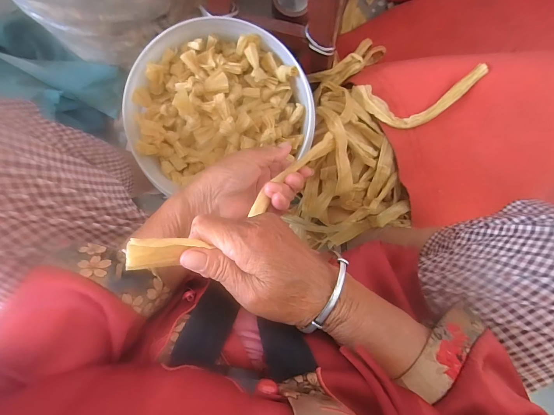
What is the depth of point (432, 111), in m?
0.450
